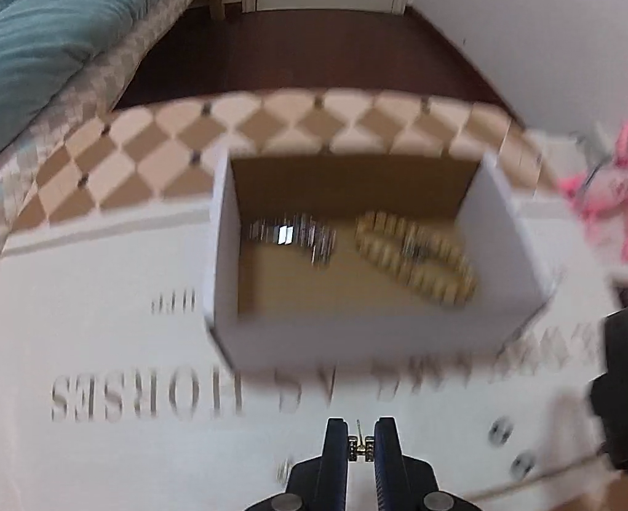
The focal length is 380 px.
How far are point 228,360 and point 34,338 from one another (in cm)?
17.1

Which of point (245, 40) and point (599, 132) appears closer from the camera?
point (599, 132)

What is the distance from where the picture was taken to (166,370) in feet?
0.713

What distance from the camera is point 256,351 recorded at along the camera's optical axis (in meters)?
0.191

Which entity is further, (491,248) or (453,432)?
(491,248)

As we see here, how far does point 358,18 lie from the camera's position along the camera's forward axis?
1831 mm

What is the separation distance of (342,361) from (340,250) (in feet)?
0.285

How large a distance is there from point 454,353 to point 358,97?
12.12 inches

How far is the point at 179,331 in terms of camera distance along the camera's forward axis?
9.19 inches

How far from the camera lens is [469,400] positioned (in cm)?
20.9

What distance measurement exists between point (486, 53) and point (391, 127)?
1.263 metres

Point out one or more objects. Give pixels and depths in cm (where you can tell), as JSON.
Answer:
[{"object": "open white cardboard box", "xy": [374, 337], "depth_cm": 19.0}, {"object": "silver chain bracelet", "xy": [294, 236]}, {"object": "wooden bead bracelet", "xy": [417, 263]}, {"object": "small gold earring", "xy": [360, 446]}]

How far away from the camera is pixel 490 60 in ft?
4.060

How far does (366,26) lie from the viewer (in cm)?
173.9

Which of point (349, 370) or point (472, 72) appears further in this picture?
point (472, 72)

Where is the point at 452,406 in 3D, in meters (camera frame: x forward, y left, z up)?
(0.207, -0.085, -0.091)

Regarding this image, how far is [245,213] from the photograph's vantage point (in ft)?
0.894

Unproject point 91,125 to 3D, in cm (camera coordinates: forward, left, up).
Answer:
(38.3, 26.9, 16.9)
